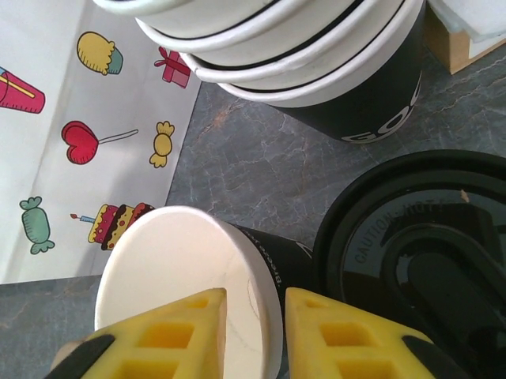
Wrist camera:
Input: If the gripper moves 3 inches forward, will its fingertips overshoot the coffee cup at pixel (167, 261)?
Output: yes
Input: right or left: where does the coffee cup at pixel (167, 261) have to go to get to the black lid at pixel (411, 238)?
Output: right
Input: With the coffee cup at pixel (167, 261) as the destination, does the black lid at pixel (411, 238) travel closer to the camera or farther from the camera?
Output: farther
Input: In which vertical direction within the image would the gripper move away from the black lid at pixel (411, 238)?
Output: down
